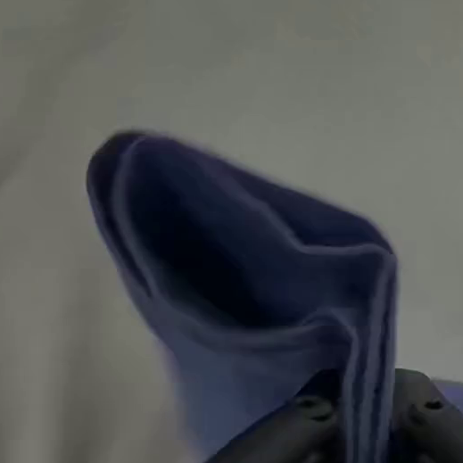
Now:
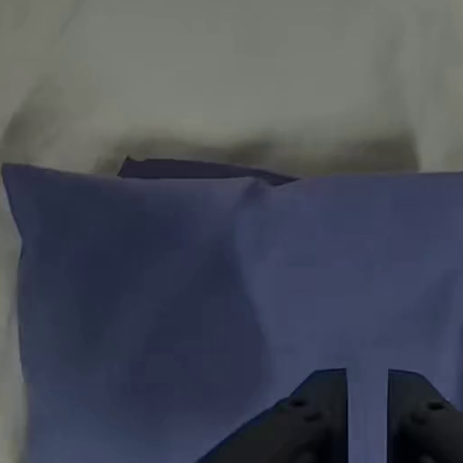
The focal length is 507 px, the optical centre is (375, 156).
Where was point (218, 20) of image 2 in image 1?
[449, 280]
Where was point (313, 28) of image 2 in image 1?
out of view
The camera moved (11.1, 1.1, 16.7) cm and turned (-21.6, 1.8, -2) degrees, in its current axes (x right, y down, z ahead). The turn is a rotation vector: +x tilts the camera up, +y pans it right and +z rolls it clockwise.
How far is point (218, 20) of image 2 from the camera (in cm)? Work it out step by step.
Match in image 1: (449, 280)
Lens distortion: too large to triangulate
Depth ≈ 20.9 cm
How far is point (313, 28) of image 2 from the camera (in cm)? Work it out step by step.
Match in image 1: out of view, so can't triangulate
Depth ≈ 23.7 cm
